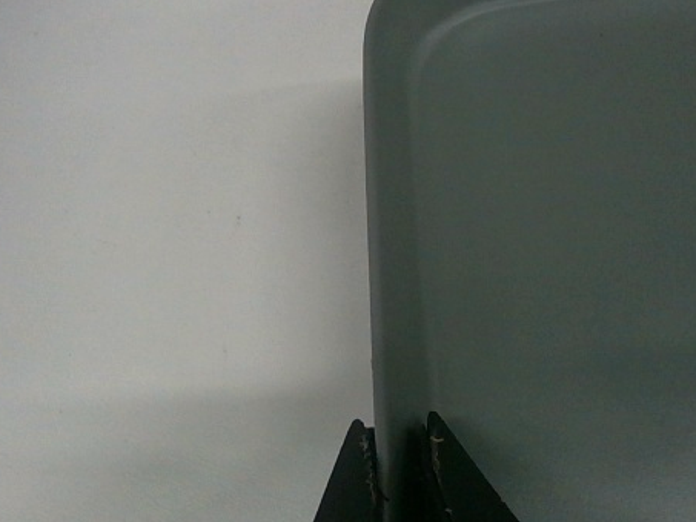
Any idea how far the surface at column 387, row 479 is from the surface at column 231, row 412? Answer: They're about 6.8 cm apart.
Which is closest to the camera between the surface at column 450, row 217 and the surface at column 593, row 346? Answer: Closer: the surface at column 593, row 346
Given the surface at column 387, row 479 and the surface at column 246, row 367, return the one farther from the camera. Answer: Farther: the surface at column 246, row 367
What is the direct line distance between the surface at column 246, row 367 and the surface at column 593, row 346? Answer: 8.2 cm
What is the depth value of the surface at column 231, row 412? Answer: About 14.6 cm.
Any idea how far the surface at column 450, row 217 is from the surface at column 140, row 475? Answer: I get 9.3 cm.
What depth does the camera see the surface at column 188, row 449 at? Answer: Close to 14.3 cm.
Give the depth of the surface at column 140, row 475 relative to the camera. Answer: Depth: 14.2 cm.
